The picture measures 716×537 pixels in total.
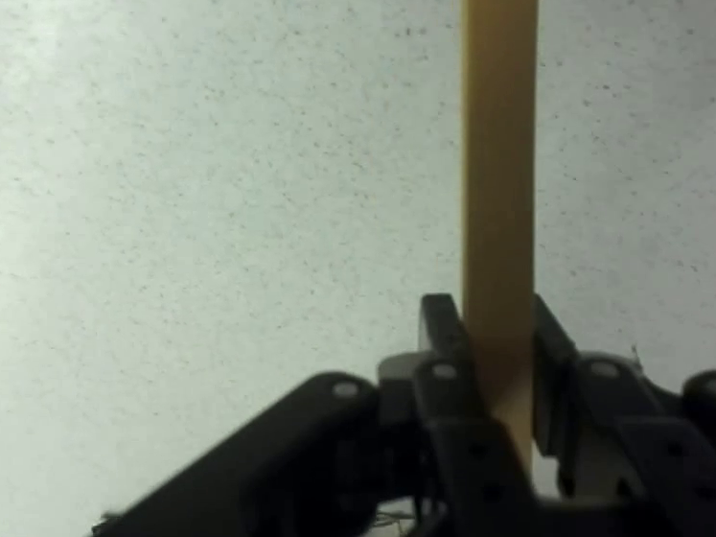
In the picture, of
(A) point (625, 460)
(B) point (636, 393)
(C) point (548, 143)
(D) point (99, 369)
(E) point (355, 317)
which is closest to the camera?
(A) point (625, 460)

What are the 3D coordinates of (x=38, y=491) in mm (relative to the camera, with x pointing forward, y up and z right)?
(537, -170, -243)

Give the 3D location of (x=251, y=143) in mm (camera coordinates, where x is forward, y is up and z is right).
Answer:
(321, 58, -49)

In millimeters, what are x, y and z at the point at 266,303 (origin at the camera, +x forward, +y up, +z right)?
(390, -19, -51)

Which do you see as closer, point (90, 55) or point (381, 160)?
point (90, 55)

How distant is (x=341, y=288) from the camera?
14.97 inches

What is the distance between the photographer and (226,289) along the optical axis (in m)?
0.39

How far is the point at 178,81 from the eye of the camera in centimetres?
30.1

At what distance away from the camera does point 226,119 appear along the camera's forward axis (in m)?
0.31

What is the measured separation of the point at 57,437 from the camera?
0.49 m

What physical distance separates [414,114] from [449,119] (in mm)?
16

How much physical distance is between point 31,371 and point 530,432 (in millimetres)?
380

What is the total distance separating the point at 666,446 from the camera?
0.10m

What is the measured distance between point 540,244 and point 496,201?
0.23 meters

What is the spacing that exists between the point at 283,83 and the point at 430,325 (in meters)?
0.18

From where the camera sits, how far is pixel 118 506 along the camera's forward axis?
546mm

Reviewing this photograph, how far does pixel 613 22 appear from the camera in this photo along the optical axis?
0.908 ft

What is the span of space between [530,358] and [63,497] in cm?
50.3

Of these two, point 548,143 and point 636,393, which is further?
point 548,143

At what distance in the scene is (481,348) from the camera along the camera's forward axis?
0.465 ft

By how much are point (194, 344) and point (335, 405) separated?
1.034 ft

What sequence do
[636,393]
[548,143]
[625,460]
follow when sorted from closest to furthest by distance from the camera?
1. [625,460]
2. [636,393]
3. [548,143]

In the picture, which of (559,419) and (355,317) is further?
(355,317)
